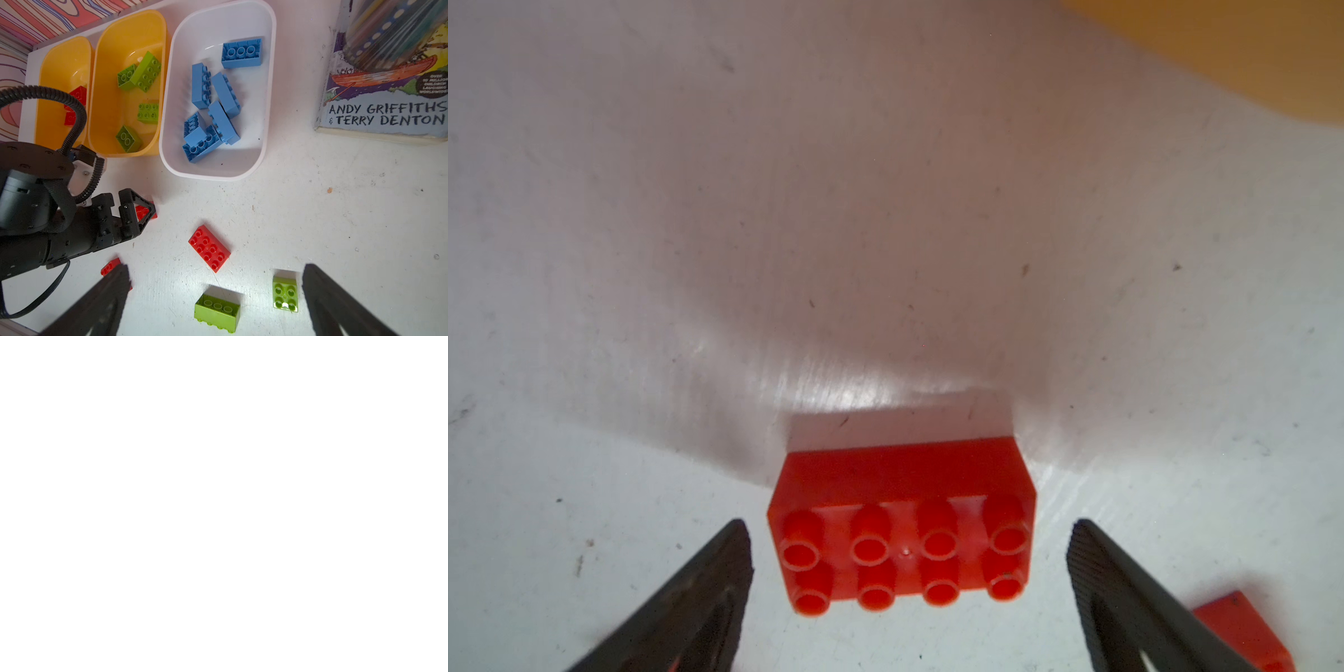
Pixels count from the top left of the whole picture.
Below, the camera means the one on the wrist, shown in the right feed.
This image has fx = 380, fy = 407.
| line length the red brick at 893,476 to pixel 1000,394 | 3 cm |
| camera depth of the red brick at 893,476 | 10 cm |
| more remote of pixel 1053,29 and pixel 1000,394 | pixel 1000,394 |
